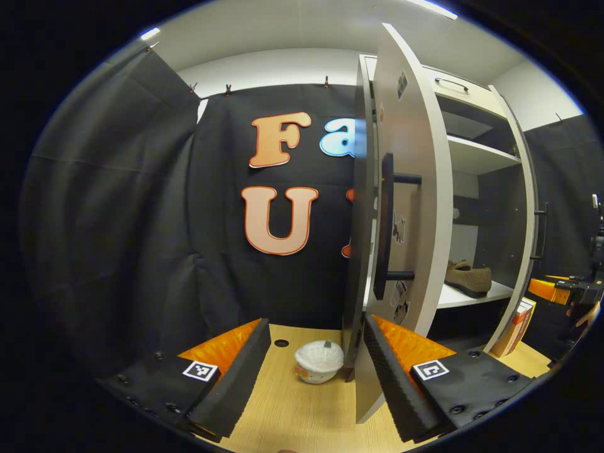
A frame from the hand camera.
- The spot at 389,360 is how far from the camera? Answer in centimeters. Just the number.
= 7.6
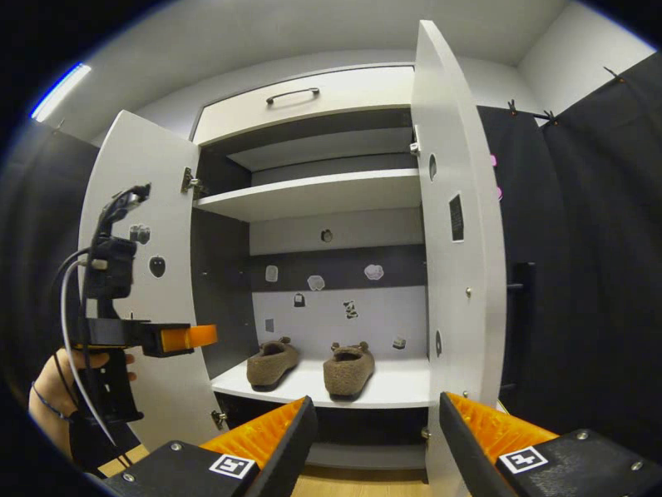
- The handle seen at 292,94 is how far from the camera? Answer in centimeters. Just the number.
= 55.0
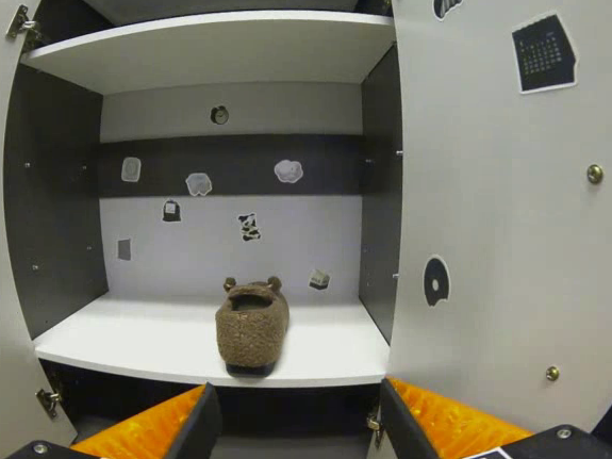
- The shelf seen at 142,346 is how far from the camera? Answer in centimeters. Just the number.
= 41.3
